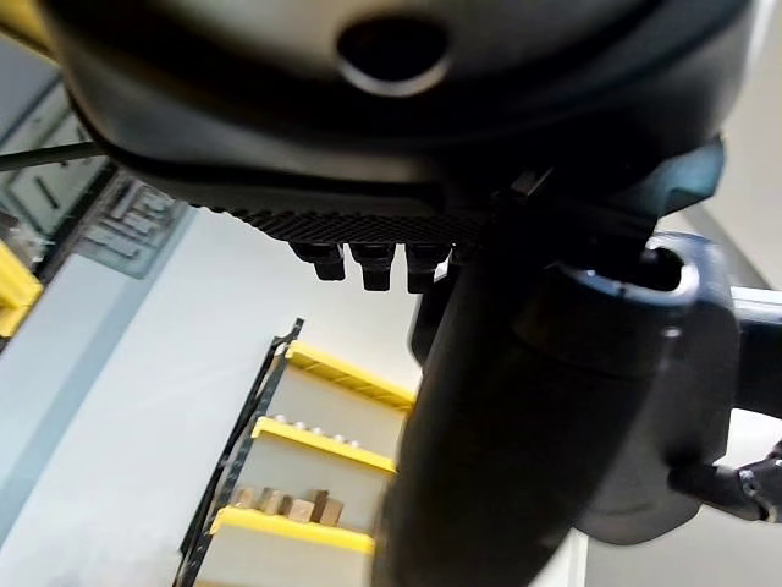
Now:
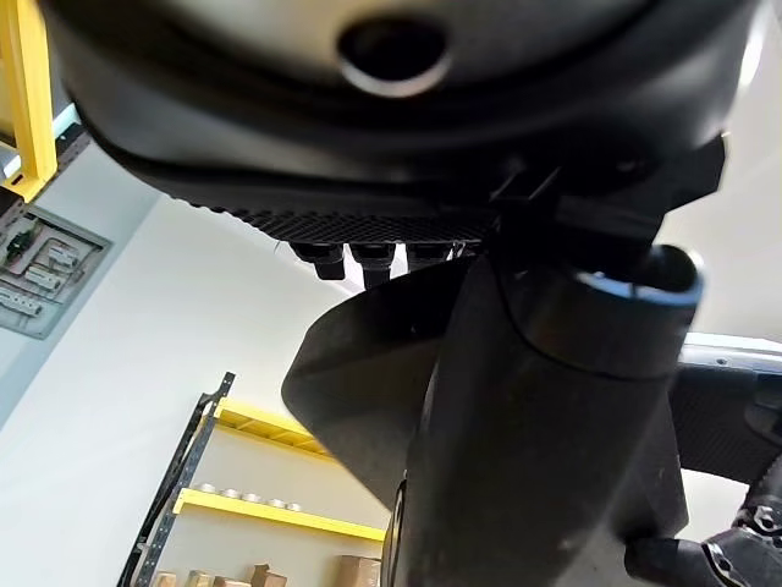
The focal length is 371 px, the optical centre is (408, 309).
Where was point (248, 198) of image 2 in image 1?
on the gripper
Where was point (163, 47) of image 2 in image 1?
on the gripper
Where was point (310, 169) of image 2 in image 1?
on the gripper
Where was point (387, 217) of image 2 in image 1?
on the gripper
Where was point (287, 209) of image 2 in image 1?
on the gripper
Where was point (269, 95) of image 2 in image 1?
on the gripper
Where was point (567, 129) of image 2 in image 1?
on the gripper
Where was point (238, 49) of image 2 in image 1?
on the gripper
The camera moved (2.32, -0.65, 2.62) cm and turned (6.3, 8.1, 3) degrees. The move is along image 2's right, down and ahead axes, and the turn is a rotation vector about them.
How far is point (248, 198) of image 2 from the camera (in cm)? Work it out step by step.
In image 1: it moves with the camera, so can't triangulate
Depth ≈ 6.0 cm
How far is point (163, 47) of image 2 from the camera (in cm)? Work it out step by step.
In image 1: it moves with the camera, so can't triangulate
Depth ≈ 4.4 cm
